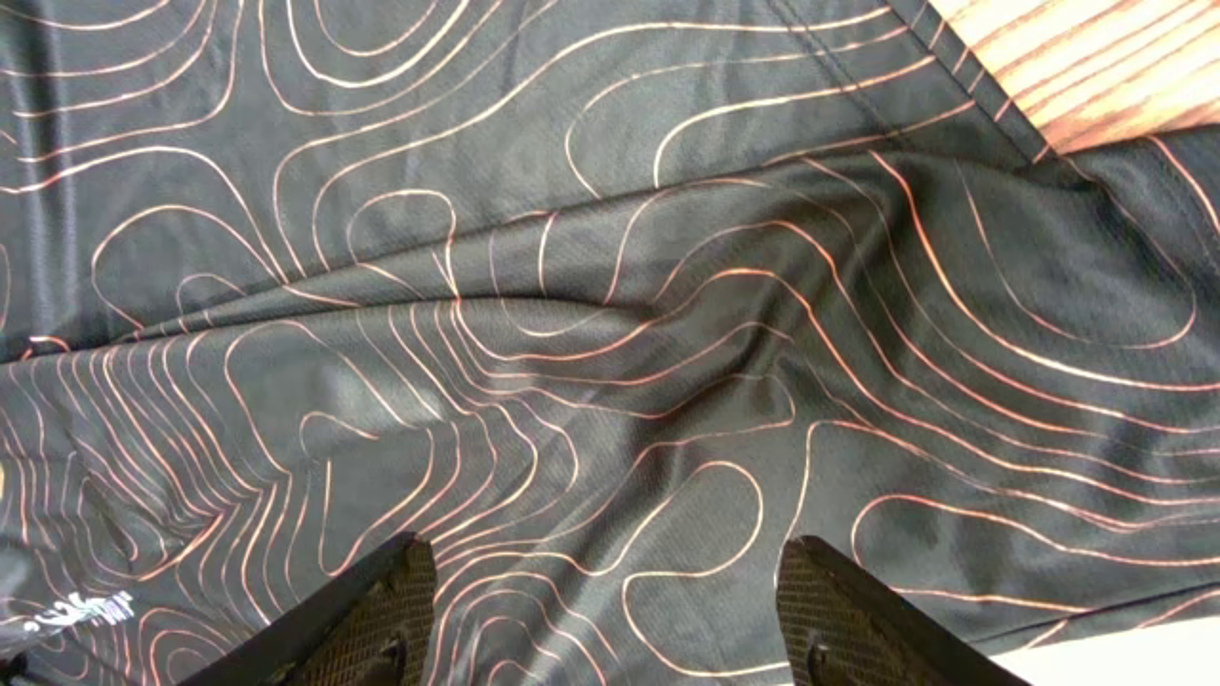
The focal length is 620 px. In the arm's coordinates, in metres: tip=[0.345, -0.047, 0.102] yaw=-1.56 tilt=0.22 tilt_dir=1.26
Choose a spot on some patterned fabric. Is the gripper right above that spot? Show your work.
Patterned fabric: at (612, 292)
Where the gripper would land: (679, 330)
Error right in the picture ≈ -0.022 m
Error up in the picture ≈ 0.011 m
Picture right, in the arm's axes = (cos(yaw), sin(yaw)) = (cos(-1.56), sin(-1.56)) = (0.011, -1.000)
Picture up, in the arm's axes = (-sin(yaw), cos(yaw)) = (1.000, 0.011)
Move = error right × picture right + error up × picture up = -0.022 × (0.011, -1.000) + 0.011 × (1.000, 0.011) = (0.011, 0.022) m
New position = tip + move = (0.345, -0.047) + (0.011, 0.022) = (0.356, -0.025) m
Distance to move = √(0.011² + 0.022²) = 0.025 m
Lined up (within 0.02 m)? 0.025 ≥ 0.02, so no
